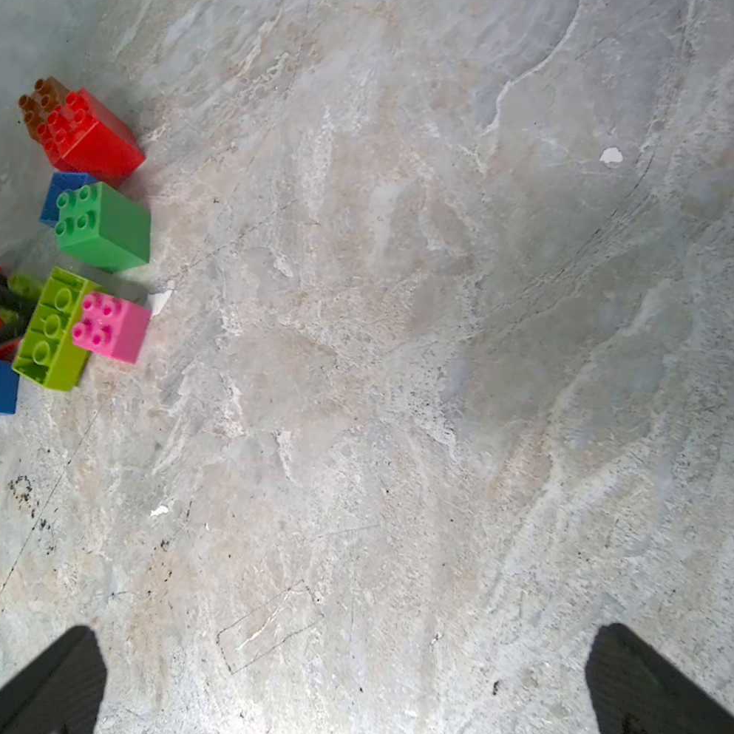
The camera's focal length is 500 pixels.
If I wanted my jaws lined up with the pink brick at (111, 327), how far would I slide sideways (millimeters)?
127 millimetres to the left.

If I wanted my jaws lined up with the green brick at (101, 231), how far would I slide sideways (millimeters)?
132 millimetres to the left.

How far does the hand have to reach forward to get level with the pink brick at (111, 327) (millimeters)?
Around 197 millimetres.

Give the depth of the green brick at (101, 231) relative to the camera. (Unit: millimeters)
Around 278 millimetres.

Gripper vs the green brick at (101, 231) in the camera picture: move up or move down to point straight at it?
Up.

